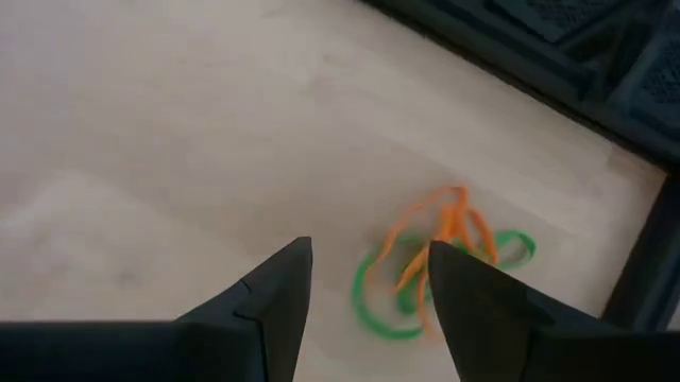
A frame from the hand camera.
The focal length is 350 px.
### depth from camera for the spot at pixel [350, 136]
7.8 in

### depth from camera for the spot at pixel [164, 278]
7.6 in

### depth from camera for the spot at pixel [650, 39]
7.2 in

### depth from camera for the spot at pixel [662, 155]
8.0 in

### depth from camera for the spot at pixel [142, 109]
7.5 in

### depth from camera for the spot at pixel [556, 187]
8.1 in

